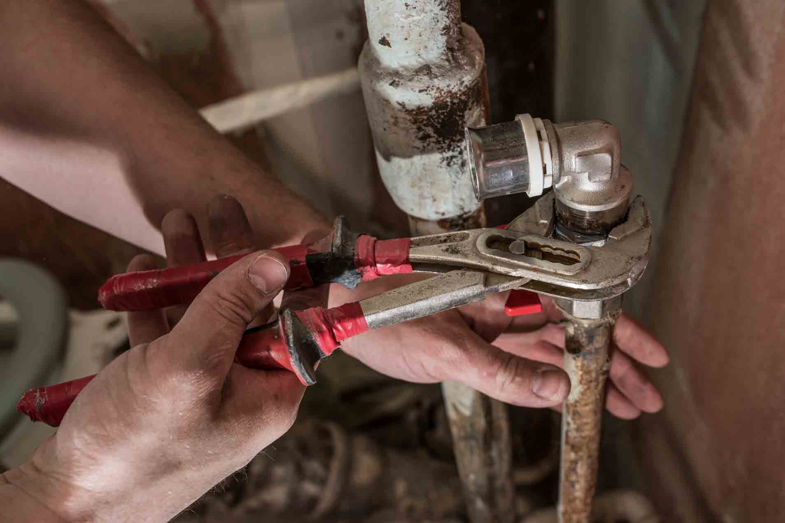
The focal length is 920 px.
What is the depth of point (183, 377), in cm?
37.8
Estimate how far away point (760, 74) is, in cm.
47.6
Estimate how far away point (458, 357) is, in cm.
46.1
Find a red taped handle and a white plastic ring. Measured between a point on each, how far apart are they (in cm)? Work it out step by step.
Red taped handle: at (247, 356), depth ≈ 40.7 cm
White plastic ring: at (532, 155), depth ≈ 39.0 cm
Gap across the image ≈ 15.1 cm
Depth gap = 40.7 - 39.0 = 1.7 cm
Distance = √(gap across the image² + depth gap²) = √(15.1² + 1.7²) = 15.2 cm
